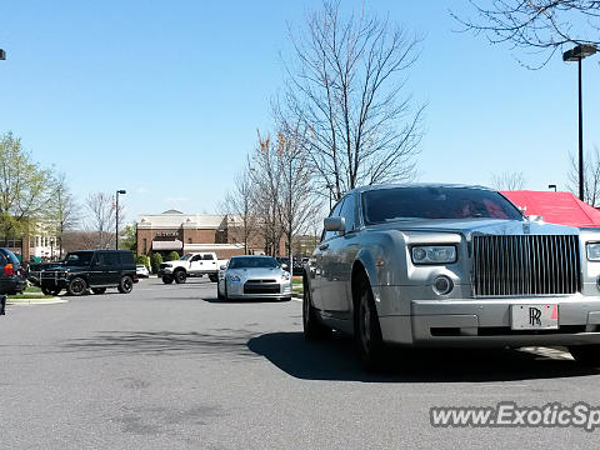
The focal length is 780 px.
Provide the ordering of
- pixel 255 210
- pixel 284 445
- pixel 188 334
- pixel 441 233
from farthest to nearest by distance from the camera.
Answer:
1. pixel 255 210
2. pixel 188 334
3. pixel 441 233
4. pixel 284 445

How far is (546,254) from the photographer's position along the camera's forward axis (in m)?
6.36

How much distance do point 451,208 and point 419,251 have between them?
1.73 m

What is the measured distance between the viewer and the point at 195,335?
11103 mm

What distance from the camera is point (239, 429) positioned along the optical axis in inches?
193

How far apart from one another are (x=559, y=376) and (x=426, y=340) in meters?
1.36

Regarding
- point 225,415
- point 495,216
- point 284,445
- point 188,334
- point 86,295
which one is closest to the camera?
point 284,445

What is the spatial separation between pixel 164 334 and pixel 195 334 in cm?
46

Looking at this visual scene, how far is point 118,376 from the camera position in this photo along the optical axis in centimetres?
724

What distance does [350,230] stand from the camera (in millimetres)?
8227

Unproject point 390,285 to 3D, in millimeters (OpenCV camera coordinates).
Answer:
(751, 502, 6396)

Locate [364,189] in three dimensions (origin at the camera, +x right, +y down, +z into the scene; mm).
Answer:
(716, -396, 8595)

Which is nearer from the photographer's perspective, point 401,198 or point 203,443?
point 203,443

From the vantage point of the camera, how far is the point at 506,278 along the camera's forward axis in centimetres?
628

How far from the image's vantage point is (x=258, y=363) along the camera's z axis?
7978 mm

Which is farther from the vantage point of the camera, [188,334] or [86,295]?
[86,295]

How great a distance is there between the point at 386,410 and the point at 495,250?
5.83ft

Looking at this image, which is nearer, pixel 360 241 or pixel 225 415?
pixel 225 415

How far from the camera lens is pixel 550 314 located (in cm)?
616

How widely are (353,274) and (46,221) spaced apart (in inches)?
2076

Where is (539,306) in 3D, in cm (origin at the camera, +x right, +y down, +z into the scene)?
(192, 66, 615)

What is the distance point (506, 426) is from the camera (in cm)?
479

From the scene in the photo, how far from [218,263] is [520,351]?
4262 cm
